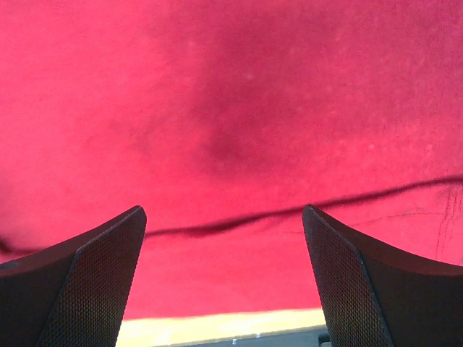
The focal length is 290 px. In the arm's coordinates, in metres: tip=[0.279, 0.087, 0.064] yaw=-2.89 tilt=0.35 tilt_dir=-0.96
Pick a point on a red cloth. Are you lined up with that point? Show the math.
Red cloth: pixel (198, 111)
Where the gripper would land: (233, 165)
Error right in the image ≈ -0.022 m
Error up in the image ≈ 0.037 m
Image right, in the arm's axes = (cos(yaw), sin(yaw)) = (cos(-2.89), sin(-2.89)) = (-0.969, -0.249)
Image up, in the arm's axes = (-sin(yaw), cos(yaw)) = (0.249, -0.969)
Move = error right × image right + error up × image up = -0.022 × (-0.969, -0.249) + 0.037 × (0.249, -0.969) = (0.031, -0.030) m
Goal = tip + move = (0.279, 0.087) + (0.031, -0.030) = (0.310, 0.057) m
Distance to move = √(0.031² + (-0.030)²) = 0.043 m
Lined up (within 0.02 m)? 0.043 ≥ 0.02, so no
